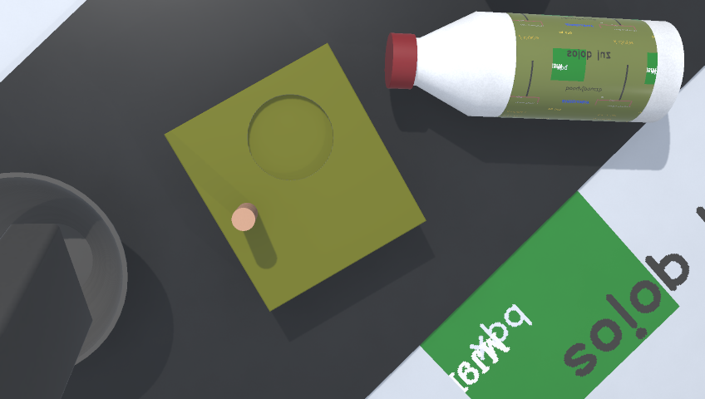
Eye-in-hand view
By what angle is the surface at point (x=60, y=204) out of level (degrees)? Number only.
57
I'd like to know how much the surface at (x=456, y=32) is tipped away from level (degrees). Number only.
49
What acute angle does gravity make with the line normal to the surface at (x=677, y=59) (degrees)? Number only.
8
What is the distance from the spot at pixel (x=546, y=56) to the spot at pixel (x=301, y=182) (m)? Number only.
0.145
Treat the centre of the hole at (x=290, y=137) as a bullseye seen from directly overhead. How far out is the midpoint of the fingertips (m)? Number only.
0.030
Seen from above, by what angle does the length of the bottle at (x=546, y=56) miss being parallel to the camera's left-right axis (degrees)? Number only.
2
